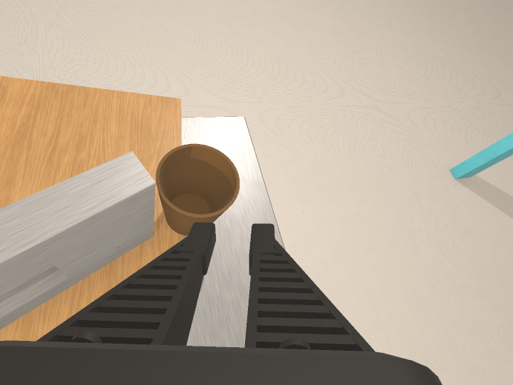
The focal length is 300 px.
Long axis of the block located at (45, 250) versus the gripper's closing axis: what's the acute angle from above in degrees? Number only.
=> 42
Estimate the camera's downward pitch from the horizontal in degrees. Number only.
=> 58
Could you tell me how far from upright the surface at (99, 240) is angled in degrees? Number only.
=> 0
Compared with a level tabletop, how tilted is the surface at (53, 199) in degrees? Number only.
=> 0
